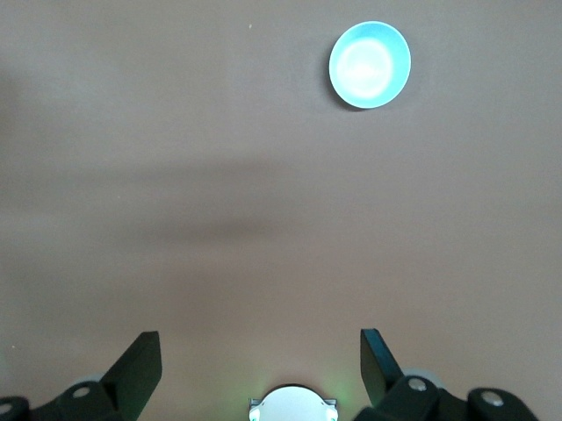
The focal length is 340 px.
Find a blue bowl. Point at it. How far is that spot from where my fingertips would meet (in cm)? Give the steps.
Where the fingertips would meet: at (260, 335), depth ≈ 16.4 cm
Blue bowl: at (370, 57), depth ≈ 52.7 cm
Forward = object depth - fingertip depth = 52.7 - 16.4 = 36.3 cm
Right of the fingertips ≈ 14.6 cm
Down from the fingertips ≈ -30.1 cm
Total distance = √(forward² + right² + down²) = √(36.3² + 14.6² + (-30.1)²) = 49.4 cm
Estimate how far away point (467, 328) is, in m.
0.653
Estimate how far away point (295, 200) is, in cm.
59.5
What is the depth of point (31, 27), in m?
0.532
